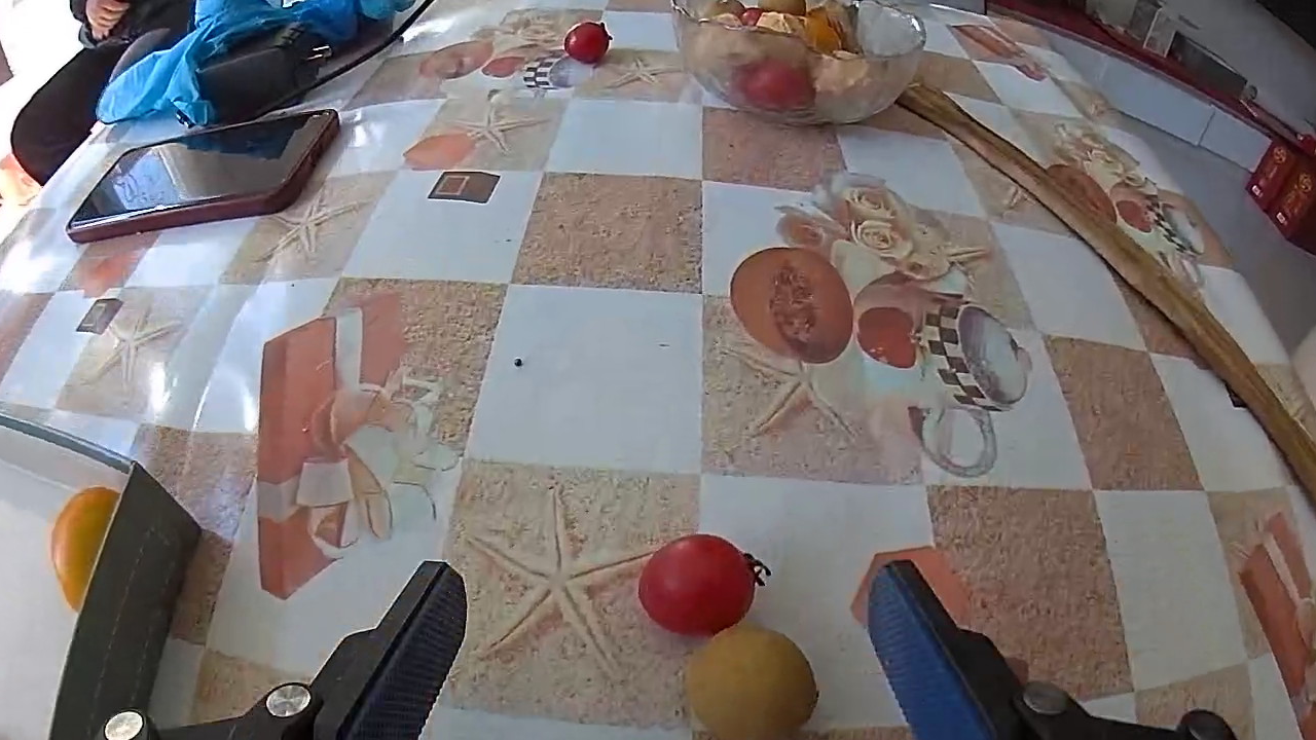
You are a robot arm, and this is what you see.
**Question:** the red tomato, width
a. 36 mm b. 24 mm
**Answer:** b

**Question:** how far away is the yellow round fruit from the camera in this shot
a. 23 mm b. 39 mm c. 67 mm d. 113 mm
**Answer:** d

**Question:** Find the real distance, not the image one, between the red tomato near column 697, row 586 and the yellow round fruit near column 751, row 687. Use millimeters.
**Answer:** 24 mm

